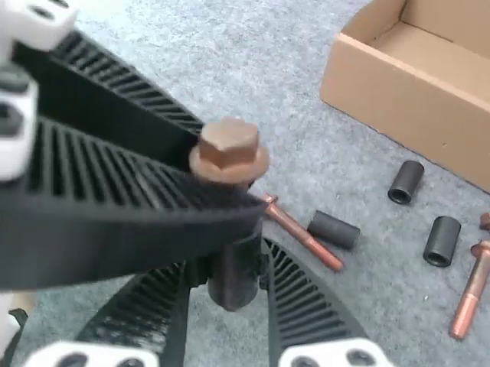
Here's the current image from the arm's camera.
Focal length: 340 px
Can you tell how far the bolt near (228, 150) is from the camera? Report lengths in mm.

Roughly 74 mm.

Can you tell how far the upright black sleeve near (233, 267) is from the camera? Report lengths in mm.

Roughly 115 mm.

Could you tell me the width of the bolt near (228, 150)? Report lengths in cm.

1.7 cm, roughly.

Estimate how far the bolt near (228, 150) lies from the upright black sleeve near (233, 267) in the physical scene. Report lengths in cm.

About 5.4 cm.

